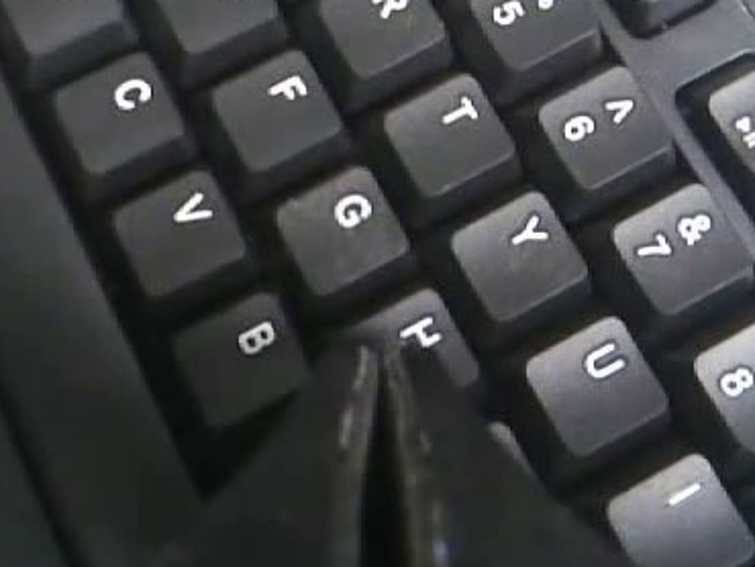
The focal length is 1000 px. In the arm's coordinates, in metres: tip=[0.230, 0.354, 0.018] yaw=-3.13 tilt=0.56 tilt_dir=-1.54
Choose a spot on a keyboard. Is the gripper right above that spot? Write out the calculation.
Keyboard: at (166, 68)
Going straight down, the gripper lands at: (377, 468)
Error right in the image ≈ -0.030 m
Error up in the image ≈ 0.052 m
Image right, in the arm's axes = (cos(yaw), sin(yaw)) = (cos(-3.13), sin(-3.13)) = (-1.000, -0.012)
Image up, in the arm's axes = (-sin(yaw), cos(yaw)) = (0.012, -1.000)
Move = error right * image right + error up * image up = -0.030 * (-1.000, -0.012) + 0.052 * (0.012, -1.000) = (0.031, -0.052) m
Goal = tip + move = (0.230, 0.354) + (0.031, -0.052) = (0.261, 0.302) m
Length of the move = sqrt(0.031^2 + (-0.052)^2) = 0.061 m
Lined up (within 0.02 m)? 0.061 >= 0.02, so no
